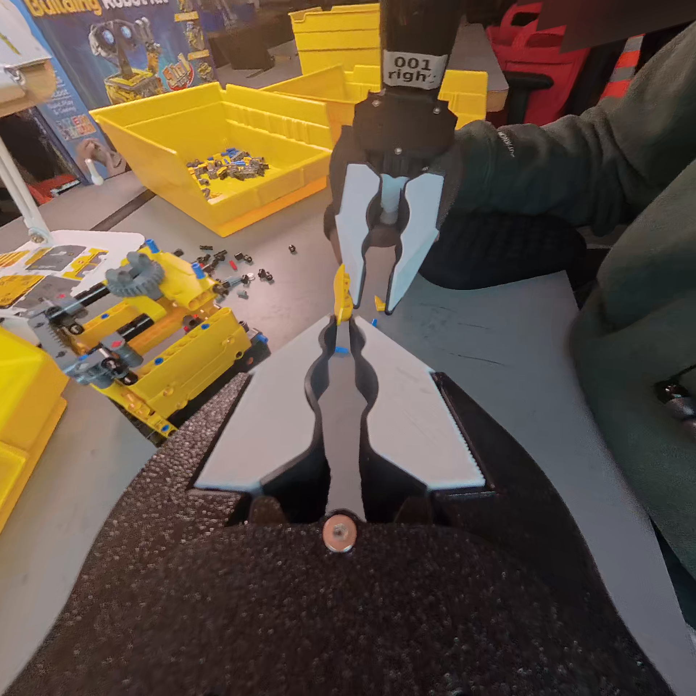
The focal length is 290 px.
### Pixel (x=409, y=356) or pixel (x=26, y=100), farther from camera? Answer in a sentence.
That would be pixel (x=26, y=100).

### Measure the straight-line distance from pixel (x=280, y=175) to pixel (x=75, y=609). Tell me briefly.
418 millimeters or so.

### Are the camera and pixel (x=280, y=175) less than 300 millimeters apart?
No

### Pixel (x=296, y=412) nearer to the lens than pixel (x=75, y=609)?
No

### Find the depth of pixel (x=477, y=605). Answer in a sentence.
It's roughly 44 millimeters from the lens.

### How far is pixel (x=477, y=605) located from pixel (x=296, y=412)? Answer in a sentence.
My estimate is 55 millimeters.

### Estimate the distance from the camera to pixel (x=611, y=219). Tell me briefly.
Depth: 330 millimeters.

